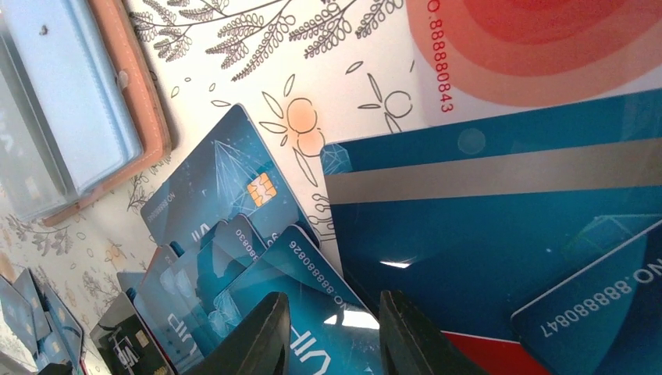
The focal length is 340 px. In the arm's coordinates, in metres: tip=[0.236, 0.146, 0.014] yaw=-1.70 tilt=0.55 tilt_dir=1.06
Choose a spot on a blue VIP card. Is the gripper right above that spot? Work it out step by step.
Blue VIP card: pixel (328, 312)
Spot straight below the gripper: (347, 301)
Offset right in the image ≈ -0.006 m
Offset up in the image ≈ -0.006 m
Image right, in the arm's axes = (cos(yaw), sin(yaw)) = (cos(-1.70), sin(-1.70)) = (-0.129, -0.992)
Image up, in the arm's axes = (-sin(yaw), cos(yaw)) = (0.992, -0.129)
Move = offset right × image right + offset up × image up = -0.006 × (-0.129, -0.992) + (-0.006) × (0.992, -0.129) = (-0.005, 0.007) m
Target = tip + move = (0.236, 0.146) + (-0.005, 0.007) = (0.231, 0.153) m
Length of the move = √((-0.005)² + 0.007²) = 0.009 m
Lined up (within 0.02 m)? 0.009 < 0.02, so yes
